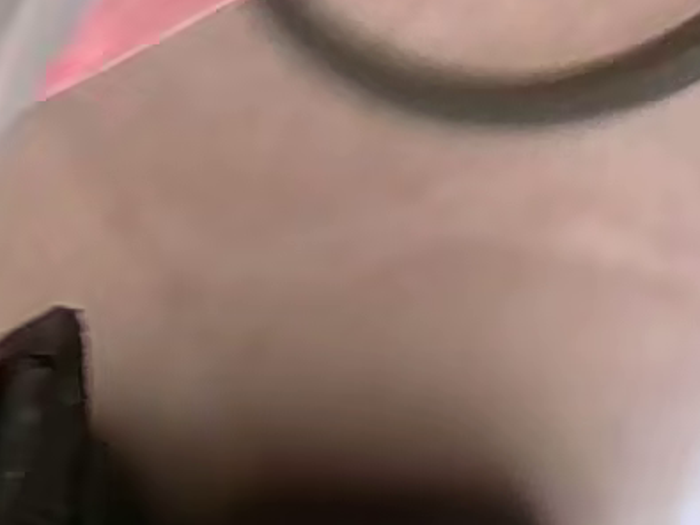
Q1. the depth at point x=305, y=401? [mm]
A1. 577

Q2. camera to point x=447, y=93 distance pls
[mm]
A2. 473

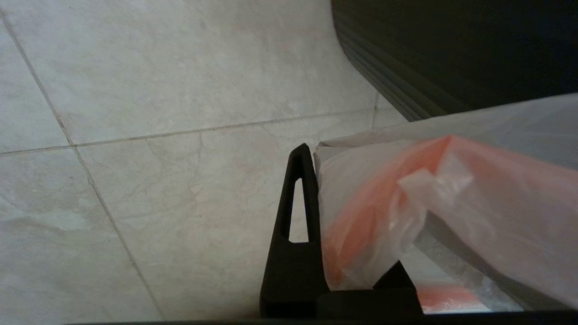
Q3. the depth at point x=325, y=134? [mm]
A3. 314

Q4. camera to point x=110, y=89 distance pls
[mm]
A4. 251

